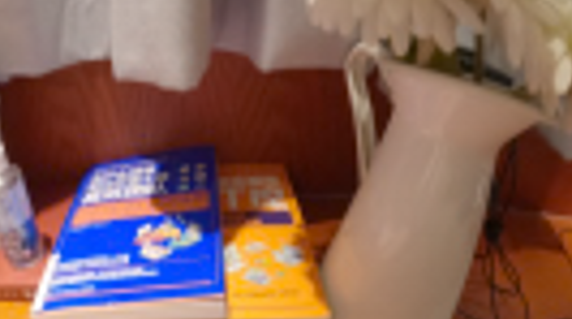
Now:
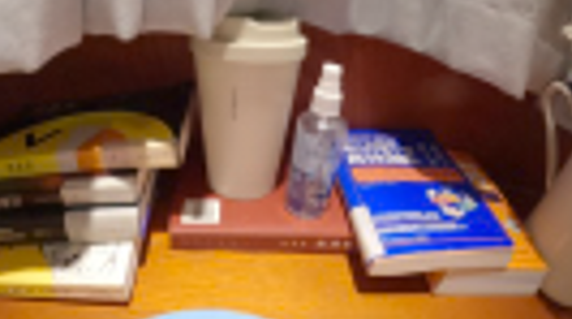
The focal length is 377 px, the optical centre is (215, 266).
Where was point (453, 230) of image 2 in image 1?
[135, 277]
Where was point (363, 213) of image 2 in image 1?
[53, 261]
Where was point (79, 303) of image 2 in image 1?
out of view
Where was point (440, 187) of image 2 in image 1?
[162, 221]
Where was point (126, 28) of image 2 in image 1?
out of view
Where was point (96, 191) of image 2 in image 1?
out of view
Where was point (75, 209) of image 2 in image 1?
out of view
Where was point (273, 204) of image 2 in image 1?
out of view
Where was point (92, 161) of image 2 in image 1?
out of view
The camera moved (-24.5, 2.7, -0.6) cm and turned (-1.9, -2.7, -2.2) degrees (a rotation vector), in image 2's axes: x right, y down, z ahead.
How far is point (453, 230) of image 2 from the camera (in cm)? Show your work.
Match in image 1: (135, 277)
Lens distortion: too large to triangulate
Depth by eye ≈ 27.1 cm
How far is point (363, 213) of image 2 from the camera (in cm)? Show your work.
Match in image 1: (53, 261)
Lens distortion: too large to triangulate
Depth by eye ≈ 29.9 cm
